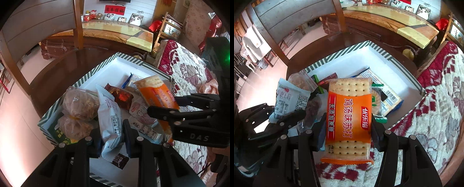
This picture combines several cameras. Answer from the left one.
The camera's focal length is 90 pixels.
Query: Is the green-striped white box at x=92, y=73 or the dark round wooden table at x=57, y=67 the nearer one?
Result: the green-striped white box
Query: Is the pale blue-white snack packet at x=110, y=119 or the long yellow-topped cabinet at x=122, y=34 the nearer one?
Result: the pale blue-white snack packet
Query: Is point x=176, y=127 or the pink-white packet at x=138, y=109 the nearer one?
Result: point x=176, y=127
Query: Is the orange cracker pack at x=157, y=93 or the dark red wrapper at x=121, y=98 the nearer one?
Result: the orange cracker pack
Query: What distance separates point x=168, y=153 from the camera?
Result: ~2.0 in
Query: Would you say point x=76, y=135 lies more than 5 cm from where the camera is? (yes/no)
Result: yes
